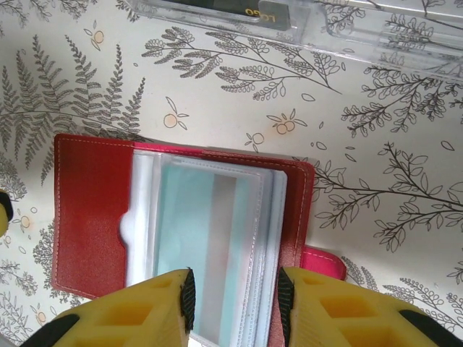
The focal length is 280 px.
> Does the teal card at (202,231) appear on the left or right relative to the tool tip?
Left.
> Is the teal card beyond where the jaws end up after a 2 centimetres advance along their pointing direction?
Yes.
